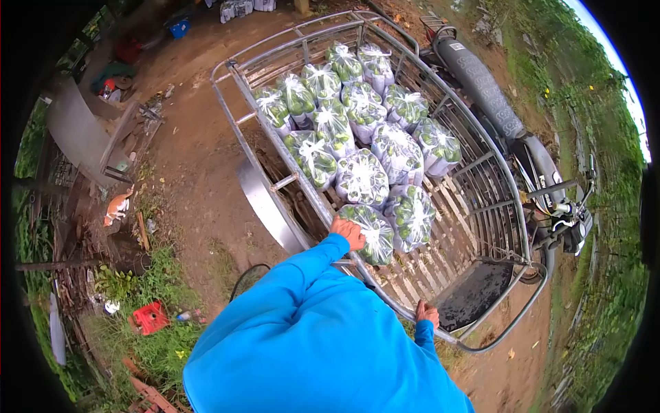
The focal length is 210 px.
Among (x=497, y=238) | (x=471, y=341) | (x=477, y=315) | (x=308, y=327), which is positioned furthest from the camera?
(x=471, y=341)

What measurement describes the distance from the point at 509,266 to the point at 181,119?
8.639ft

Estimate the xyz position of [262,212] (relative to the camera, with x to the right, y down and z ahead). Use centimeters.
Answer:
(-27.4, -1.2, 77.3)

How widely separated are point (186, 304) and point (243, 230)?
2.848 ft

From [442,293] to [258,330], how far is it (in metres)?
1.14

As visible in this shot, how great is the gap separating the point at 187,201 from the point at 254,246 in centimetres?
70.5

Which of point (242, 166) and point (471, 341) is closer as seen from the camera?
point (242, 166)

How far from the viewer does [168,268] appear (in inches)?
50.59

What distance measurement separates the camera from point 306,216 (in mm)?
1146

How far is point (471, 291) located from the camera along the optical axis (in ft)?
2.83

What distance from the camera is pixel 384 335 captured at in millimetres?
262

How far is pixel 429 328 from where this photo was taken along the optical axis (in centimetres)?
54.4

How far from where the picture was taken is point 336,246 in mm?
552

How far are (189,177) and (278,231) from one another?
1.14m

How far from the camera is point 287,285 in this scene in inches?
15.20

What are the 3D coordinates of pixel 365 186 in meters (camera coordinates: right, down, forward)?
(0.131, -0.125, 0.884)

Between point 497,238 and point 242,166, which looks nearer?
point 242,166

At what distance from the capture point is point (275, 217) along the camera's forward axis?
82.2cm

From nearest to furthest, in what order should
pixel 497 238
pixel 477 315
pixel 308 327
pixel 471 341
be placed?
1. pixel 308 327
2. pixel 477 315
3. pixel 497 238
4. pixel 471 341

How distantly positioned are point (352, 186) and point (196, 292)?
4.764ft

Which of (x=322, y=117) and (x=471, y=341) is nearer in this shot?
(x=322, y=117)

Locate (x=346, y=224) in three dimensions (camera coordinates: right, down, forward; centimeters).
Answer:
(3.4, 2.7, 62.1)

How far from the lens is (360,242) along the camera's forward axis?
2.071 ft
